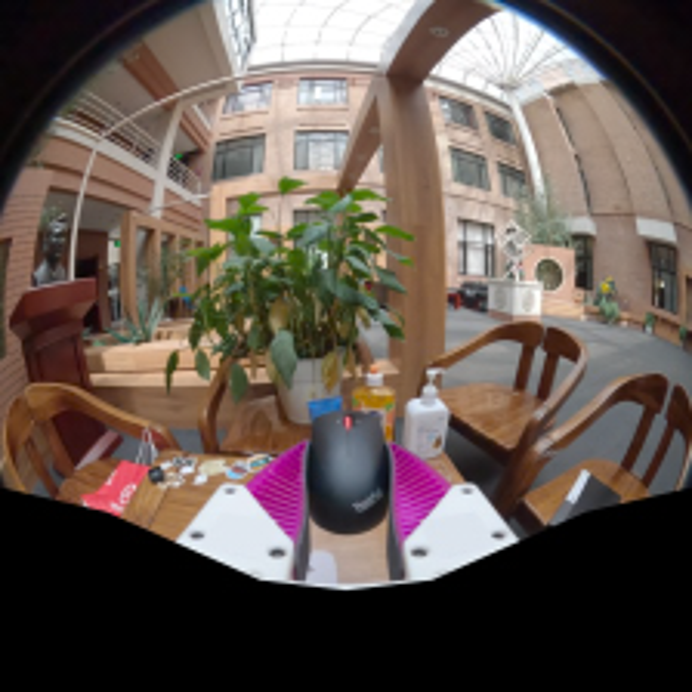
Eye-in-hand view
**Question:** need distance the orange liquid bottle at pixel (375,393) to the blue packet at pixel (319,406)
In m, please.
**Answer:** 0.105 m.

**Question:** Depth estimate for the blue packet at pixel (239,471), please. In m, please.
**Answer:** 0.500 m.

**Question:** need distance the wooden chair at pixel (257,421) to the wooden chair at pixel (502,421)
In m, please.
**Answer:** 1.006 m.

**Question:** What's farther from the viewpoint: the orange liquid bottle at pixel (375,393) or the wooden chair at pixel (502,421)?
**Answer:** The wooden chair.

